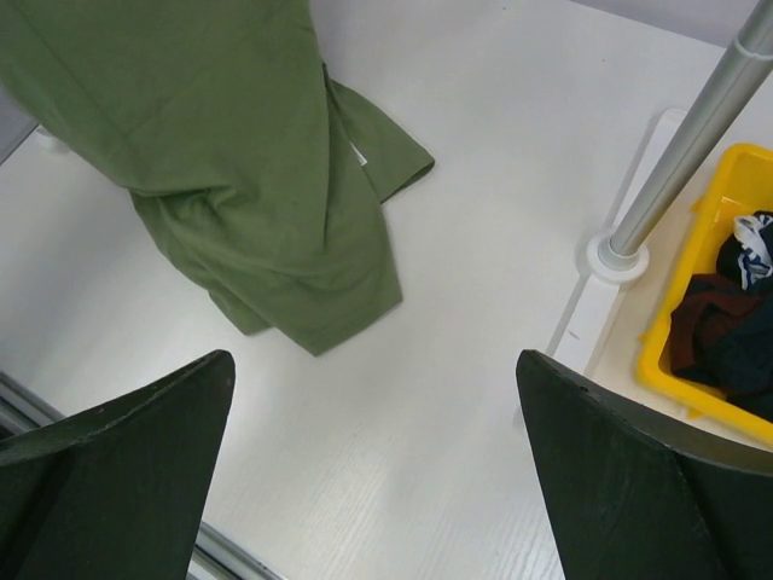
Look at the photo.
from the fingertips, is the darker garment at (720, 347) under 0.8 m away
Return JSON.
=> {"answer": true}
